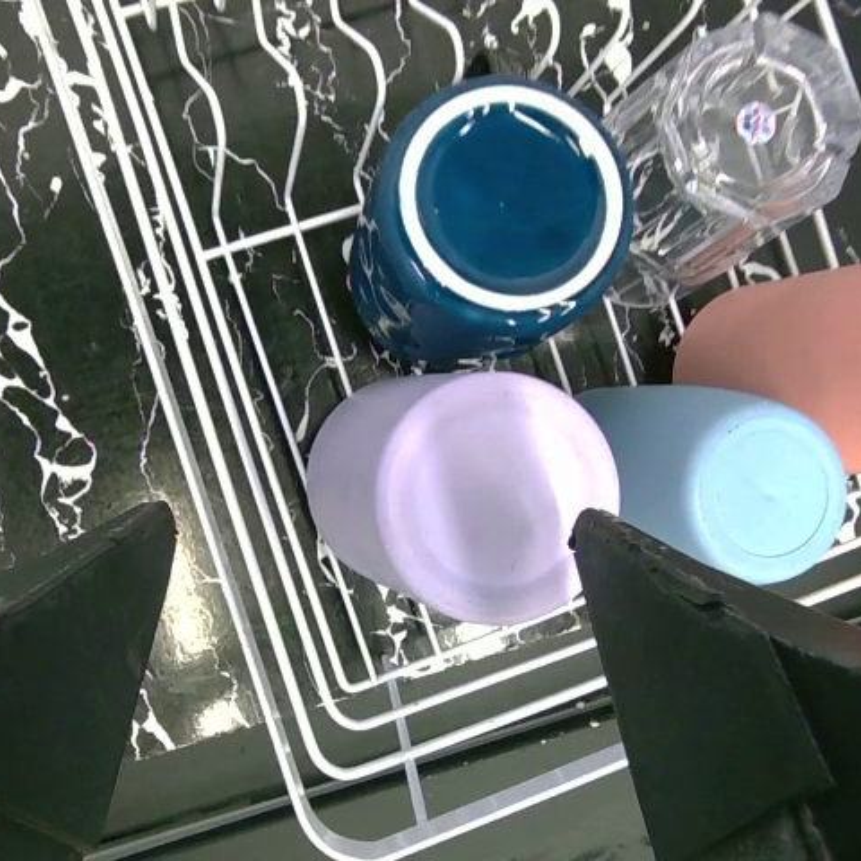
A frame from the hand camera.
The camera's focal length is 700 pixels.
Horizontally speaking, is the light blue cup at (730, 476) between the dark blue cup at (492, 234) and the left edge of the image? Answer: no
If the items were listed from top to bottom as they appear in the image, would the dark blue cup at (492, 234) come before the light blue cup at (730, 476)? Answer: yes
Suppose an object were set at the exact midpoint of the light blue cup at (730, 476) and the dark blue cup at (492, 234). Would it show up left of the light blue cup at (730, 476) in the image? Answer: yes
